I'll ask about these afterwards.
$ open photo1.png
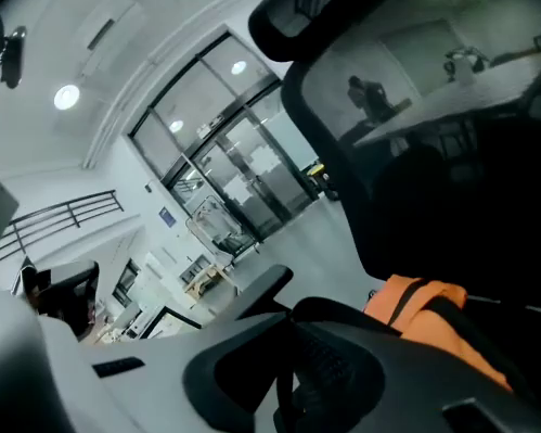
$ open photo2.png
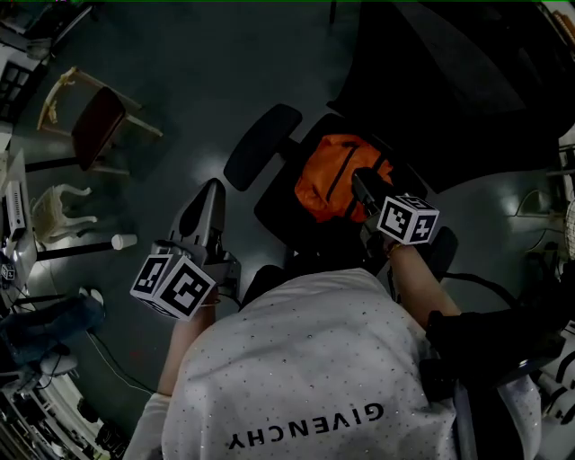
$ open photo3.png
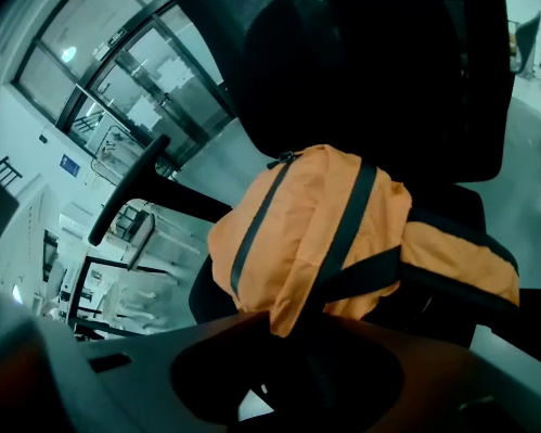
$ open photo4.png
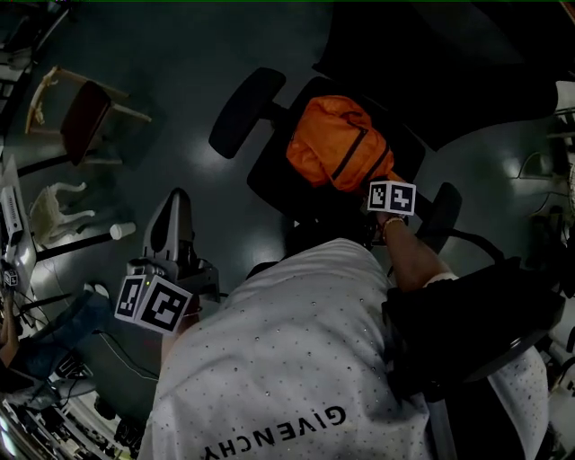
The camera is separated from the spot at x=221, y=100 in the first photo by 3.15 metres.
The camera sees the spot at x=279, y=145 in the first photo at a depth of 3.19 metres.
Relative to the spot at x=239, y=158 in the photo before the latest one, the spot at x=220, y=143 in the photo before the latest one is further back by 0.71 metres.
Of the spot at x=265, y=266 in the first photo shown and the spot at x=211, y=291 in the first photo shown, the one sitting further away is the spot at x=211, y=291 in the first photo shown.
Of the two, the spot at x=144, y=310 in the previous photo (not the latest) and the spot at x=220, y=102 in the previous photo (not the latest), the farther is the spot at x=220, y=102 in the previous photo (not the latest).
